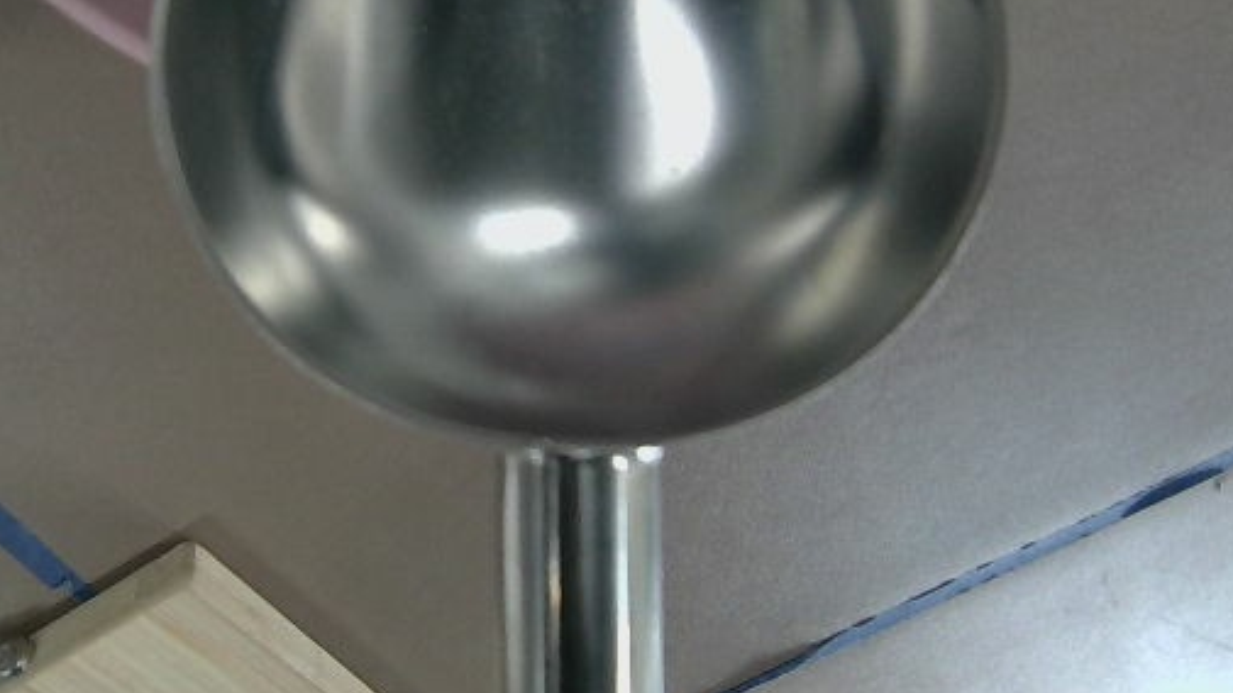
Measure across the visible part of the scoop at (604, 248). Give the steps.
Actual size ≈ 8.2 cm
Edge pixels: (208, 248), (955, 248)
Apparent size = 955 - 208 = 747 px
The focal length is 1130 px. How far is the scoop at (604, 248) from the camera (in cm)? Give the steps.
Depth = focal length · actual size / apparent size = 1130 · 8.2 / 747 = 12.4 cm
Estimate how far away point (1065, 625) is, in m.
0.456
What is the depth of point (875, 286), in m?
0.121
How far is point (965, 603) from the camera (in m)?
0.437
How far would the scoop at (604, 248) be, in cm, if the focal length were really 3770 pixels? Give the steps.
Depth = focal length · actual size / apparent size = 3770 · 8.2 / 747 = 41.4 cm
